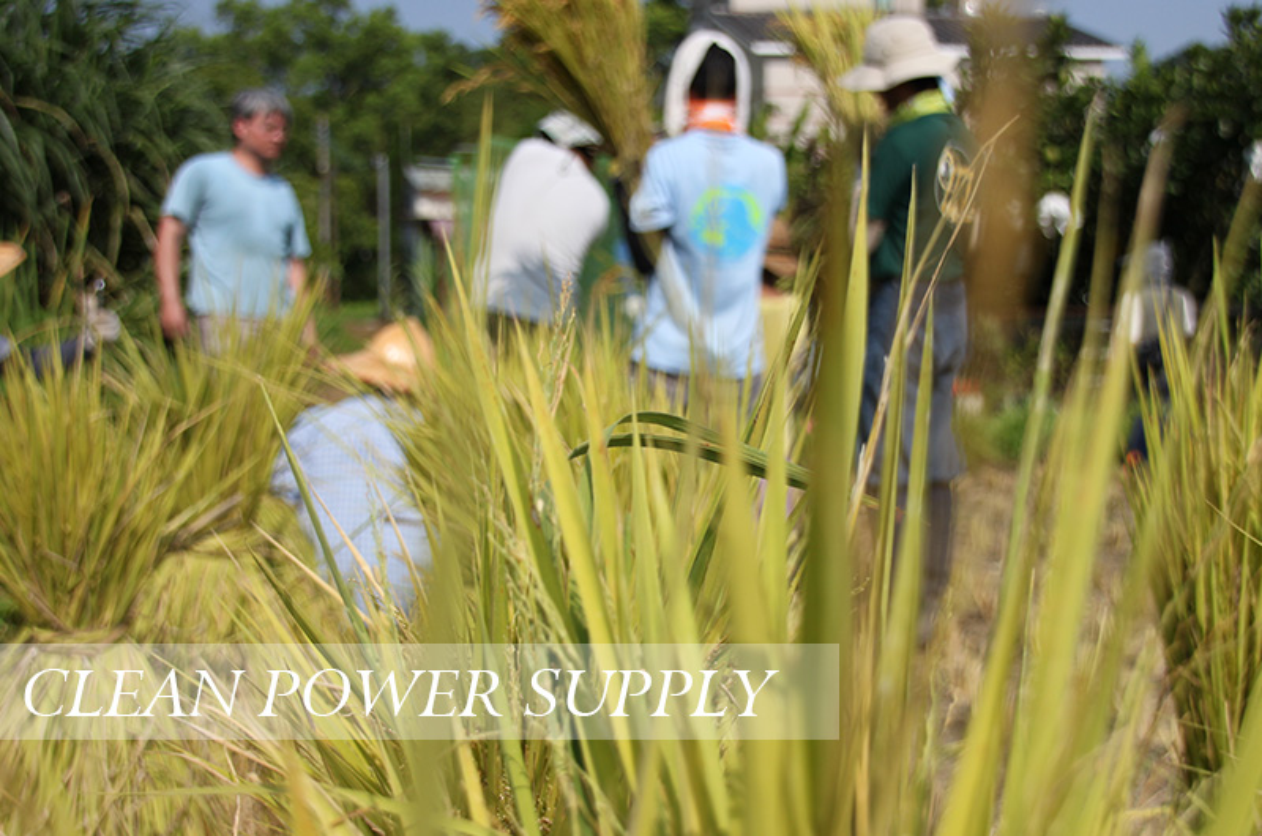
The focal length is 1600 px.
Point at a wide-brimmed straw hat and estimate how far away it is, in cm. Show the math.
Pixel: (898, 55)
Opposite edges: (840, 79), (937, 43)
Apparent size = √((937 - 840)² + (79 - 43)²) = 103 px
Real size ≈ 28.2 cm
Depth = focal length × real size / apparent size = 1600 × 28.2 / 103 = 438.1 cm
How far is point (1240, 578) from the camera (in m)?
3.006
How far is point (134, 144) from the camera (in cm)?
623.0
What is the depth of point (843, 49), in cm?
531.8
